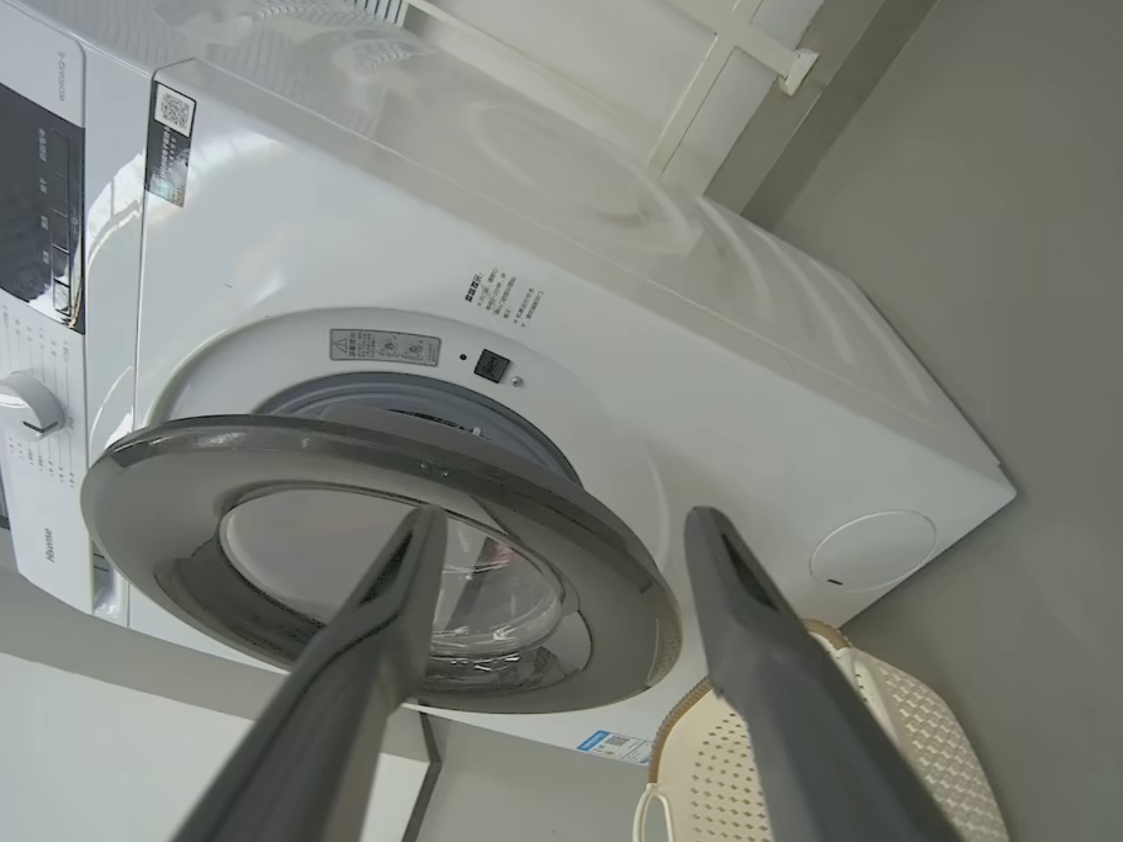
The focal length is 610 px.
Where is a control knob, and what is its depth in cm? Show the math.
Pixel: (24, 401)
Opposite edges: (9, 375), (40, 436)
Size in the image = sqrt((40 - 9)**2 + (436 - 375)**2) = 68 px
True size ~ 5.2 cm
Distance from the camera = focal length * true size / size in the image = 610 * 5.2 / 68 = 46.6 cm
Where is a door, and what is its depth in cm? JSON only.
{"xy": [621, 561], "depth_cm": 40.6}
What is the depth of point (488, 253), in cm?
39.1
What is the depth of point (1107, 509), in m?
0.464
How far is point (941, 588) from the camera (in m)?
0.579
